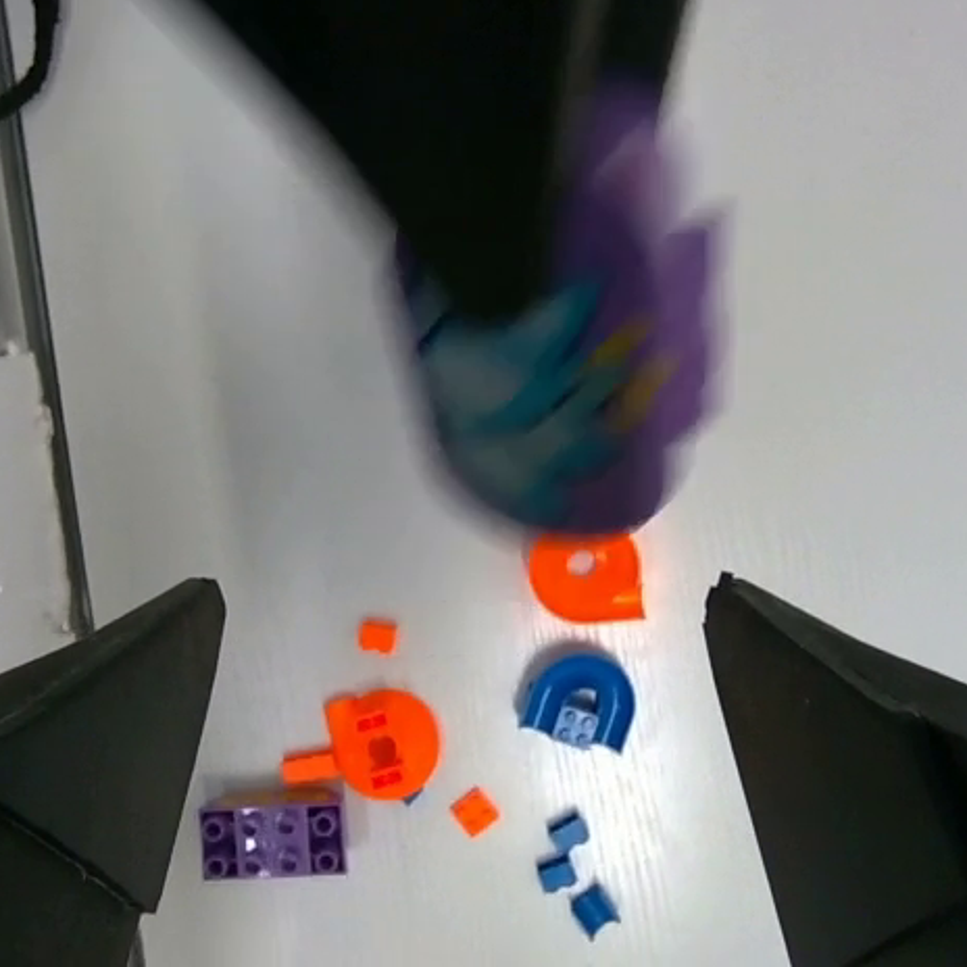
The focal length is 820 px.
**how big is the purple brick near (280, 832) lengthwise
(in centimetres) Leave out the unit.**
5.9

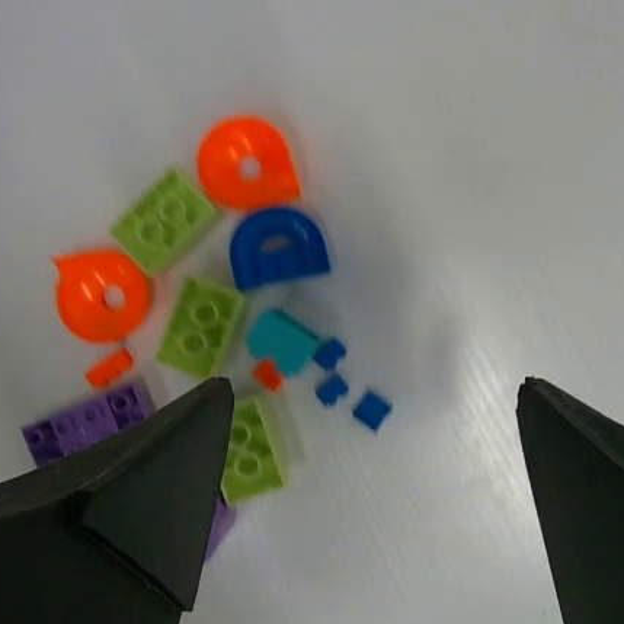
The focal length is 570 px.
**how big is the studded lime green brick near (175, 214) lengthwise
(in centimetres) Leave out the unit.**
4.7

